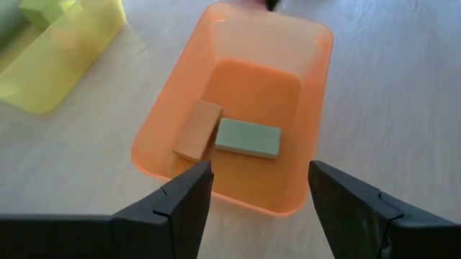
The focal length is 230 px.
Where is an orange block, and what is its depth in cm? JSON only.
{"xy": [197, 129], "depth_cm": 22.4}
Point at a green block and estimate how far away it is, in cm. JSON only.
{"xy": [248, 138], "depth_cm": 22.2}
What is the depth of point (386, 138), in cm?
24.5
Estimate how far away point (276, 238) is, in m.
0.20
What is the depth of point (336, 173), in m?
0.09
